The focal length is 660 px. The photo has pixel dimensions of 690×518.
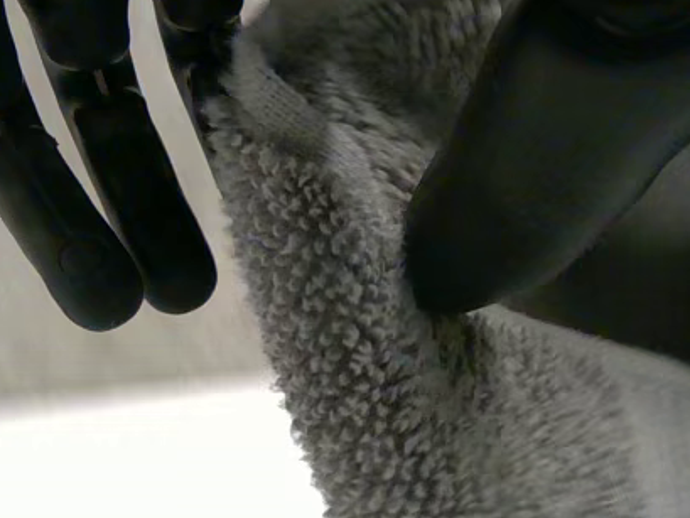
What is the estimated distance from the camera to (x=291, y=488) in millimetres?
465

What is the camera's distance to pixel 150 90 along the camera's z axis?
64.8 centimetres

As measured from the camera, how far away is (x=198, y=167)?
2.227ft

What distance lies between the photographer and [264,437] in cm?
57.0

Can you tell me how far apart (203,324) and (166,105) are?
22.7cm

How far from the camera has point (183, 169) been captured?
0.671m

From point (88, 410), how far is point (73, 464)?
14.9cm

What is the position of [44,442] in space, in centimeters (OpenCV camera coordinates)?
(-25.6, 15.6, 53.2)

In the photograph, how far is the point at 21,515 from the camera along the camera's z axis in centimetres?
39.7

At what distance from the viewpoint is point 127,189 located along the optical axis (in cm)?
13.7

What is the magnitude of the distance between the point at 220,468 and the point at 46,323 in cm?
24.0

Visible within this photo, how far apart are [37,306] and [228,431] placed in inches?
8.51

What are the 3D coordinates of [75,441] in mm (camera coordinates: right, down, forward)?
(-232, 156, 540)

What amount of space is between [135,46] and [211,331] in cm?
29.5

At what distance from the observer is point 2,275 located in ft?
1.903

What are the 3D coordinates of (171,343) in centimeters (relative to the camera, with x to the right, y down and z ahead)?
(-18.2, 8.8, 67.7)

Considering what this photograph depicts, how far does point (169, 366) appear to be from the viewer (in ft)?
2.222
